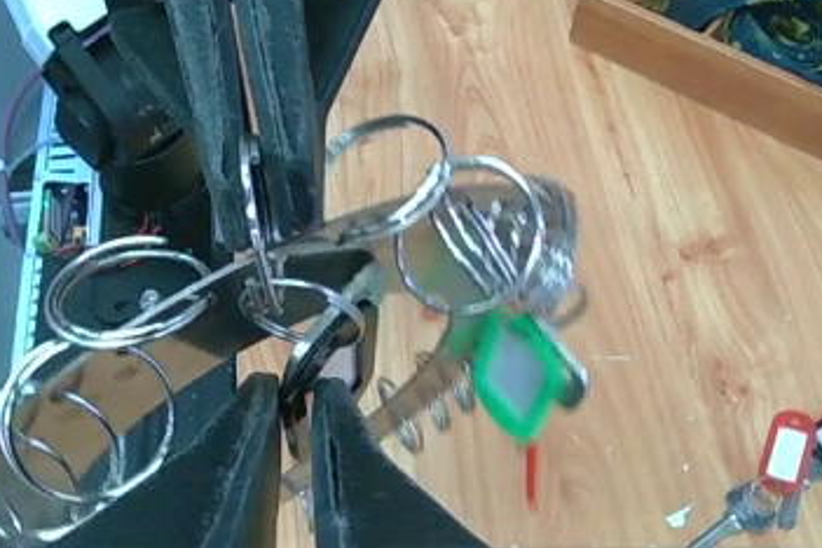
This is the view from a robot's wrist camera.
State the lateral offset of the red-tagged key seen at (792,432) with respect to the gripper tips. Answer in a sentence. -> The lateral offset of the red-tagged key seen at (792,432) from the gripper fingertips is 25.0 centimeters right.
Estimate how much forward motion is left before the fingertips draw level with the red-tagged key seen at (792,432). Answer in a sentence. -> The remaining forward travel before the fingers are even with the red-tagged key seen at (792,432) is 16.9 centimeters.
